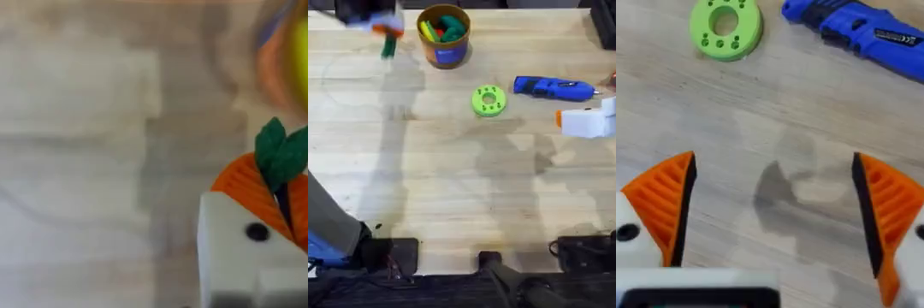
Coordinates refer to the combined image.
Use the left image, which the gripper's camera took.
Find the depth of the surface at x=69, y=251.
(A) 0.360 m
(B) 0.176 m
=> A
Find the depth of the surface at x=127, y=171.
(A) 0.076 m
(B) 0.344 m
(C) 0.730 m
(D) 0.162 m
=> B
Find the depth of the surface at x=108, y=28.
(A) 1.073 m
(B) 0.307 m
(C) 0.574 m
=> B
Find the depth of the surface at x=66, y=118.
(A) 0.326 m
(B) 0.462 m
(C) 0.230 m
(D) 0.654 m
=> A
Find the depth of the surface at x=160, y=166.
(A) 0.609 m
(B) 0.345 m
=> B
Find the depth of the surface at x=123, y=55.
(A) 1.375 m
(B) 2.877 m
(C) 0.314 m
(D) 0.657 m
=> C
